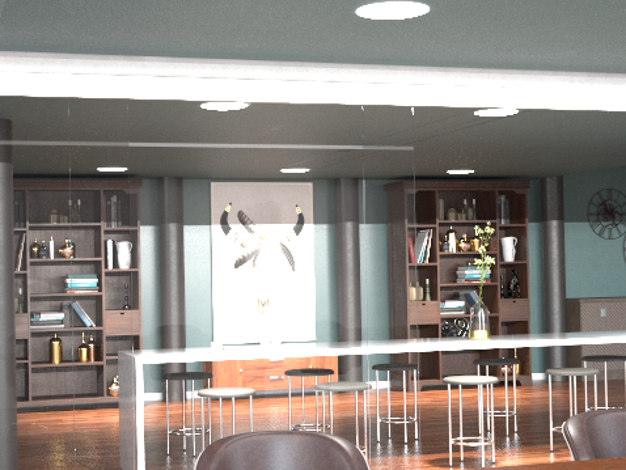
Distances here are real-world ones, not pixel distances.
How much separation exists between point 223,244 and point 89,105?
0.79m

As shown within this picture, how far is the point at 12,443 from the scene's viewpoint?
14.9 ft

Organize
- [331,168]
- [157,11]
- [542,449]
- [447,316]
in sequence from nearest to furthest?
[157,11]
[331,168]
[542,449]
[447,316]

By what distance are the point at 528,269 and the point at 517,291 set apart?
0.26m

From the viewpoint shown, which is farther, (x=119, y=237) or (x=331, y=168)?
(x=331, y=168)

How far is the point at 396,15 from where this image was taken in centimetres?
394

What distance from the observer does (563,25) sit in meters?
4.26

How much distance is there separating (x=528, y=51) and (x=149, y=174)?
1625 millimetres

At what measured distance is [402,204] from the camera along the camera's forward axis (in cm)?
513

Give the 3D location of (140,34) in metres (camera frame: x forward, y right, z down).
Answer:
(4.23, -0.63, -0.73)

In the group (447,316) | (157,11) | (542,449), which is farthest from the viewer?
(447,316)

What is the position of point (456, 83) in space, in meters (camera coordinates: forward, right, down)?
(5.13, 0.63, -0.67)

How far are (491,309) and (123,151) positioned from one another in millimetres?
7164

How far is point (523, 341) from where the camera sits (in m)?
7.19

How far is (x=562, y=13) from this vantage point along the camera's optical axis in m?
4.06

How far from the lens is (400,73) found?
5.04m

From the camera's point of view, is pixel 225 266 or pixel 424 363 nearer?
pixel 225 266

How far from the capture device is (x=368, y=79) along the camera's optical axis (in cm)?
499

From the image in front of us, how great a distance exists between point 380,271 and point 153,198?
105cm

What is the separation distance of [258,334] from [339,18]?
1.47m

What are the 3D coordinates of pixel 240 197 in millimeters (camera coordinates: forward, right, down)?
(4883, -306, -159)

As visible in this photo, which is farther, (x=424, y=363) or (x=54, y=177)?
(x=424, y=363)

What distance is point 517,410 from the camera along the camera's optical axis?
9.37 metres
